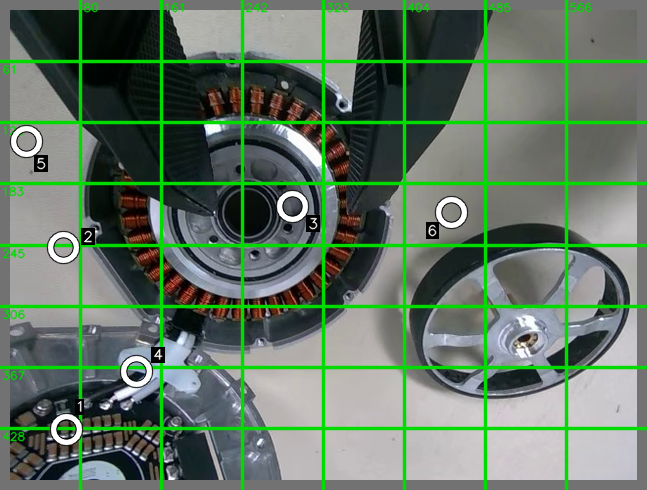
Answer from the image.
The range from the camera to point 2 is 5.5 inches.
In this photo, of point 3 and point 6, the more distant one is point 6.
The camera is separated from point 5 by 5.1 inches.
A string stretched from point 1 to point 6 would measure 5.8 inches.
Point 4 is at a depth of 4.3 inches.
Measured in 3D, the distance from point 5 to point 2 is 1.5 inches.
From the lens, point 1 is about 3.7 inches away.
